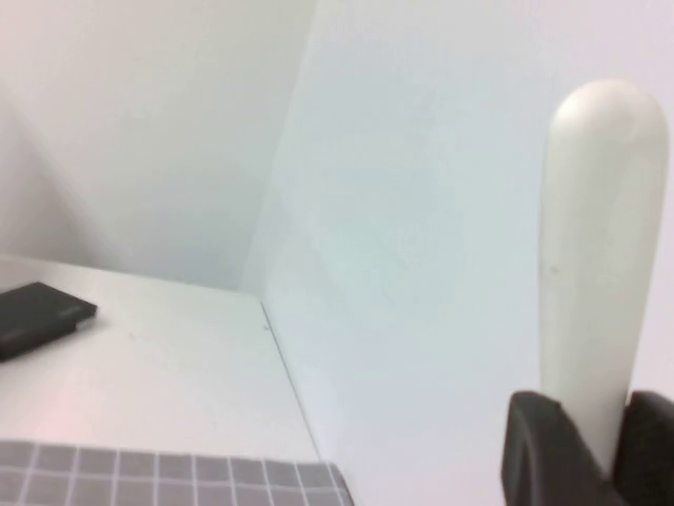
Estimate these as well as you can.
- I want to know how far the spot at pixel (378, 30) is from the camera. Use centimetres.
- Close to 77.7 cm.
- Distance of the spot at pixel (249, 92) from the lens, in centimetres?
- About 108.0 cm from the camera.
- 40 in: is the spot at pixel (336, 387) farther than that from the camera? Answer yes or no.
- no
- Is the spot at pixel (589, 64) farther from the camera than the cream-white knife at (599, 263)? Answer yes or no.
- yes
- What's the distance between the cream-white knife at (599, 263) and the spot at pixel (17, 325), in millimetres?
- Roughly 821 mm in a straight line.
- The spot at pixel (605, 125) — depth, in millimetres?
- It's 112 mm away.
